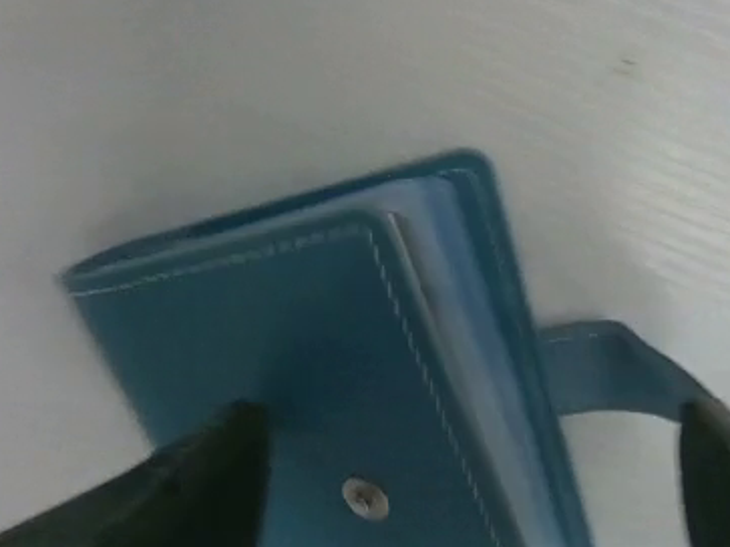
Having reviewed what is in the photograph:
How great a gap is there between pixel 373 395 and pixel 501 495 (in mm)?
30

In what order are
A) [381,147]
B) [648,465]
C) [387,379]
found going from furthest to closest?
1. [648,465]
2. [381,147]
3. [387,379]

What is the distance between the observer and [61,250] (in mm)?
176

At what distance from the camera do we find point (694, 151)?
158 mm

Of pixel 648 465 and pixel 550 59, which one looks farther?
pixel 648 465

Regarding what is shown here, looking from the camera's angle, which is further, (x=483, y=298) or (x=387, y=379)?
(x=483, y=298)

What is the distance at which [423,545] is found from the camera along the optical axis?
0.157m

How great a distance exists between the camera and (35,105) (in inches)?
6.50

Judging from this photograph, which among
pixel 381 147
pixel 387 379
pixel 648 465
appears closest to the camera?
pixel 387 379

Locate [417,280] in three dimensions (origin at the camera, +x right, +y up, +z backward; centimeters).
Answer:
(0.9, -0.1, -13.9)

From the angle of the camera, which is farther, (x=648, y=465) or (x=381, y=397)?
(x=648, y=465)

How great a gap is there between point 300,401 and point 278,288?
0.021 metres

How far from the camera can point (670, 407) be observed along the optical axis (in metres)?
0.177

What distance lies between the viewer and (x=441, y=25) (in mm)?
153

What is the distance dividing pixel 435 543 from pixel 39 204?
0.319 ft

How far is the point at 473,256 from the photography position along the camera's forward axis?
16.4 centimetres

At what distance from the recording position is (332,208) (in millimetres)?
144

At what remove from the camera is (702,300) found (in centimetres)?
17.0

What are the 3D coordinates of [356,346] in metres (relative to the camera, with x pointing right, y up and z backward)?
(-0.001, -0.012, -0.141)

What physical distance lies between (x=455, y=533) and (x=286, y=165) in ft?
0.243

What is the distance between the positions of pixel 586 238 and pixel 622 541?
0.077 meters

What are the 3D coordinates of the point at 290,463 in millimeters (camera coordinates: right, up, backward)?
(-13, -34, -157)
